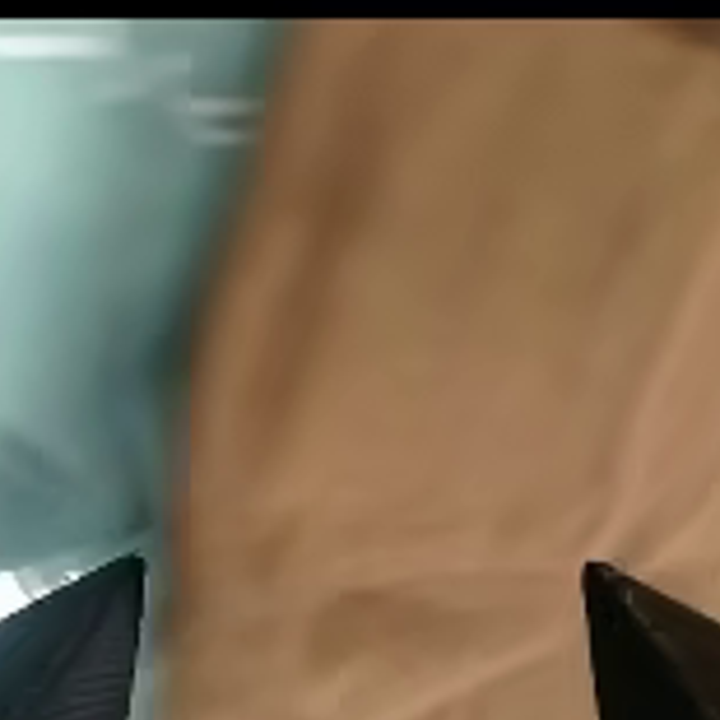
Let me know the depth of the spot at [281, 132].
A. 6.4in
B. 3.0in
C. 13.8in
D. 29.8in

A

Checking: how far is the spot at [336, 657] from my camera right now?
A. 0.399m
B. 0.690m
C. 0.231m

C

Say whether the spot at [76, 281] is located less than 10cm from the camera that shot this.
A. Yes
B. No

B

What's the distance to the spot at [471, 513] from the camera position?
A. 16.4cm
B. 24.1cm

B

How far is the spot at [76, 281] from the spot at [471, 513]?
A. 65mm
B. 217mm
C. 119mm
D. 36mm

C

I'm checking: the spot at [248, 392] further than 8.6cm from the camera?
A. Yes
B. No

A

